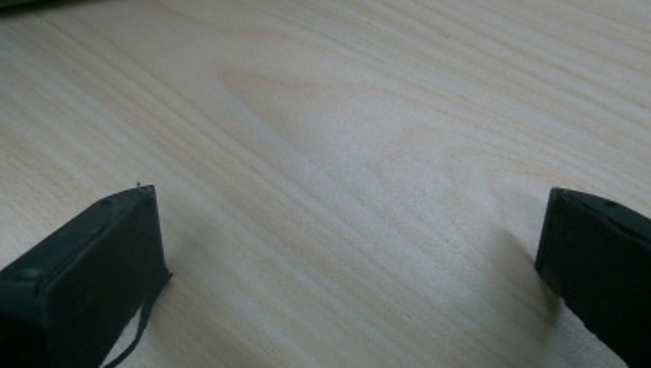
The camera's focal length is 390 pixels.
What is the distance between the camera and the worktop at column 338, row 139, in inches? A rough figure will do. I'd estimate 4 inches.
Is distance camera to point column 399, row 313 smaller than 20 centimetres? Yes.
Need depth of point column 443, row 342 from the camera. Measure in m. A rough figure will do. About 0.09 metres.
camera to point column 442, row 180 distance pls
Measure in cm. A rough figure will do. It's about 11 centimetres away.
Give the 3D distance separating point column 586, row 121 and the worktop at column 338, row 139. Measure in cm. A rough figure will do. Estimated: 8 centimetres.
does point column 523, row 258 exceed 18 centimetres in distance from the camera No.
